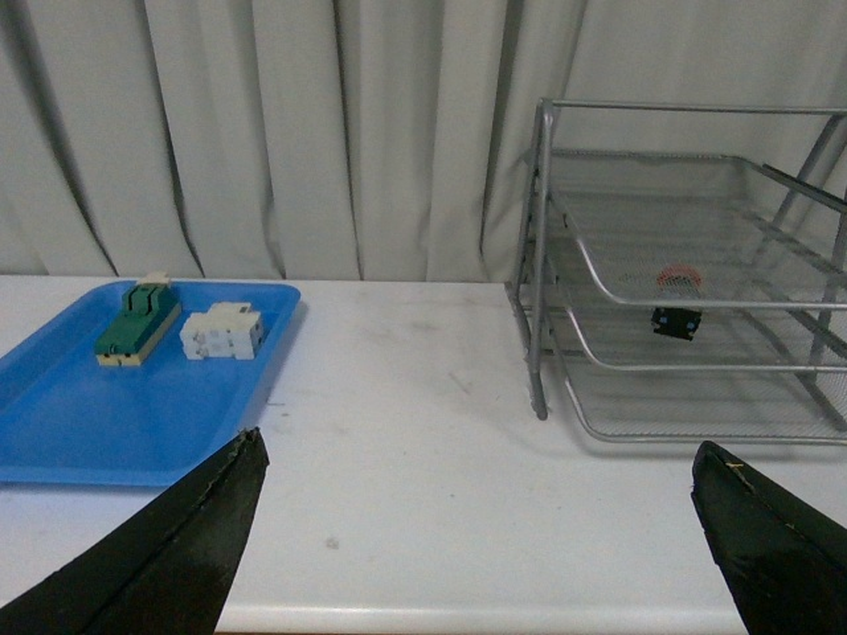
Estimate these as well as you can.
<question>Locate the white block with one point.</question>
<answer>(220, 331)</answer>
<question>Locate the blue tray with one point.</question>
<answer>(119, 398)</answer>
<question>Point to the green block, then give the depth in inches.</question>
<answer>(136, 326), 22.6 in</answer>
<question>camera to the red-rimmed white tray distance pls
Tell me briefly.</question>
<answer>I can't spot any red-rimmed white tray.</answer>
